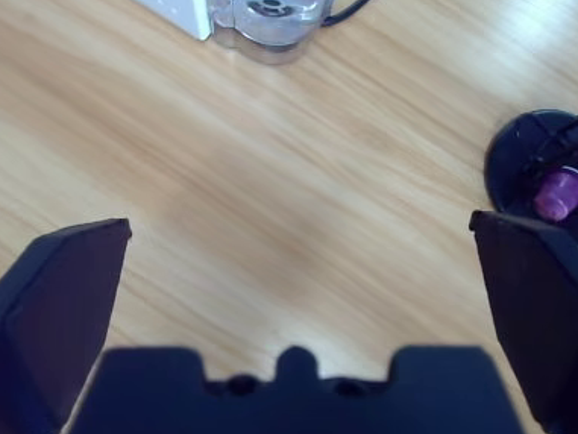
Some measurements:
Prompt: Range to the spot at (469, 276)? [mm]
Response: 328

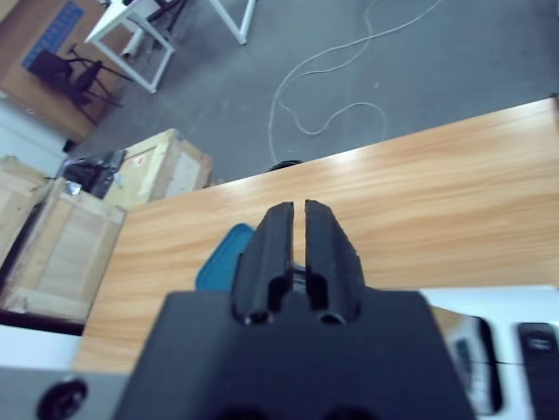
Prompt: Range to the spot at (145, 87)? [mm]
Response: 3483

